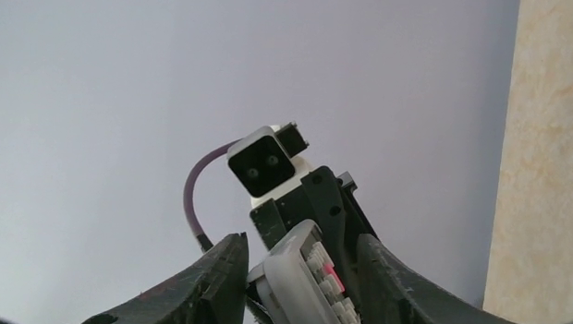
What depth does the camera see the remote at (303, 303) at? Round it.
4 inches
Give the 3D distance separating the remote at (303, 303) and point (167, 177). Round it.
26 inches
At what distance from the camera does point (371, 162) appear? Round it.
29 inches
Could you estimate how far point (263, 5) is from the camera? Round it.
29 inches
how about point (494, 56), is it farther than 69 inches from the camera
no
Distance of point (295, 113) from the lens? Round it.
29 inches
